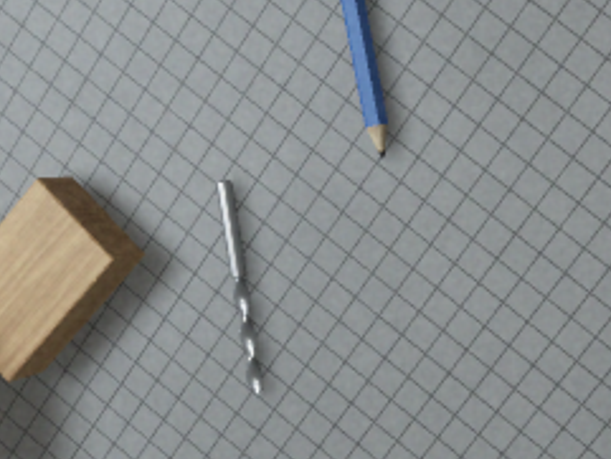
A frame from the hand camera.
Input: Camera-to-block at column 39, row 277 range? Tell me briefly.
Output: The block at column 39, row 277 sits about 39.6 centimeters away.
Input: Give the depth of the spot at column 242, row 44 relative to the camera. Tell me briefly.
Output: About 38.2 centimeters.
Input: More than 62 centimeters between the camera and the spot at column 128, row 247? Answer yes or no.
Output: No.
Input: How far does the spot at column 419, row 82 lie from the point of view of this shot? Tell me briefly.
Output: Roughly 35.9 centimeters.
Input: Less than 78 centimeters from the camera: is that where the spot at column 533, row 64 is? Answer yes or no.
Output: Yes.
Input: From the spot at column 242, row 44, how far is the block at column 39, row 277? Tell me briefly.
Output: Straight line: 10.6 centimeters.
